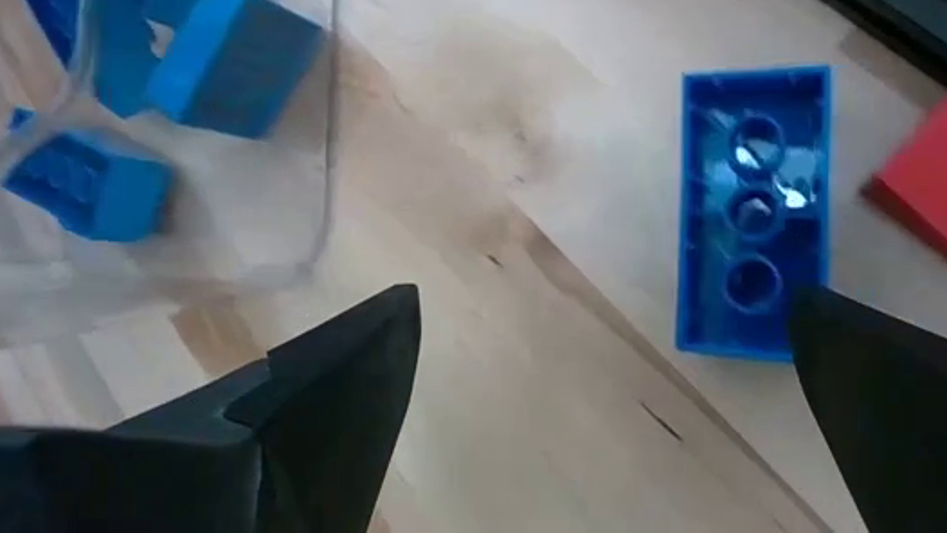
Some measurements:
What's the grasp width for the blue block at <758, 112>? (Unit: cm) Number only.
3
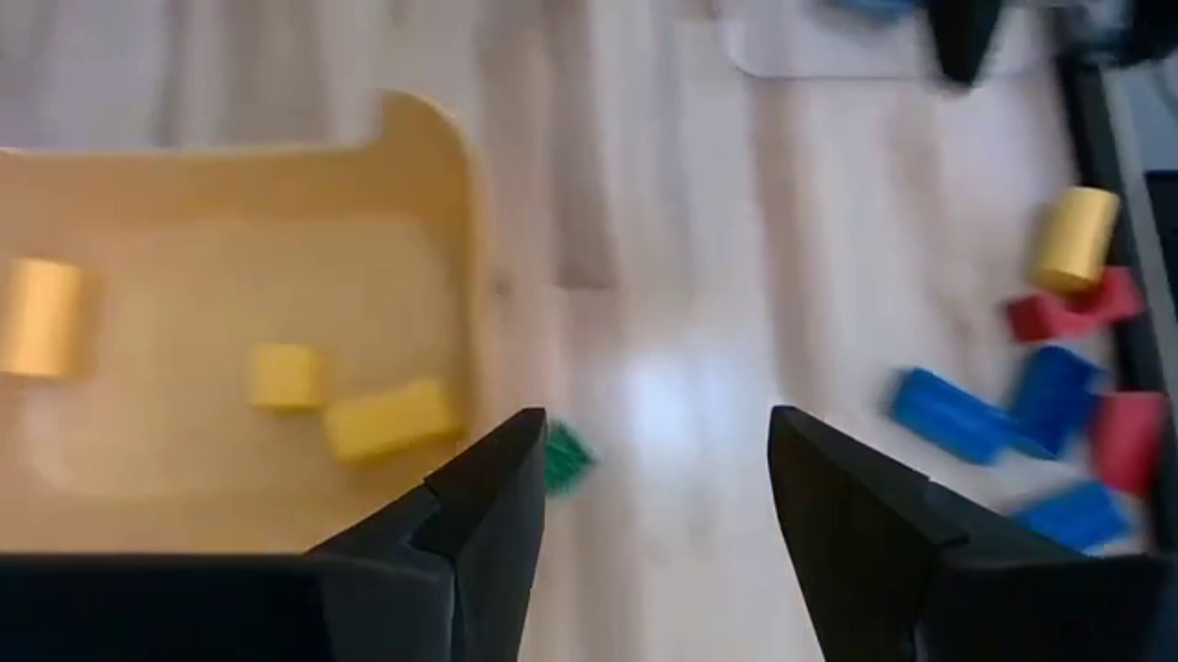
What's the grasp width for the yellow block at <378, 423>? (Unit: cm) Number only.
3
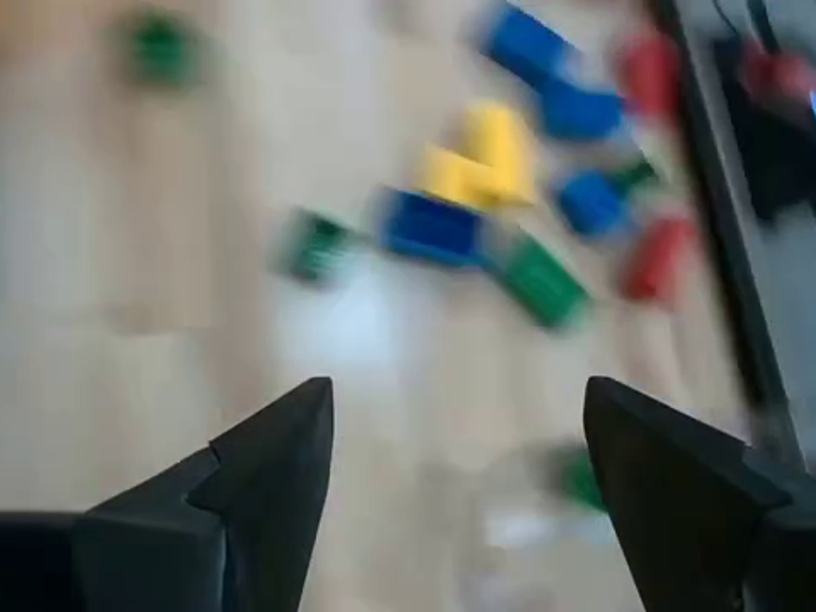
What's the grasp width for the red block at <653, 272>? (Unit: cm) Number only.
3
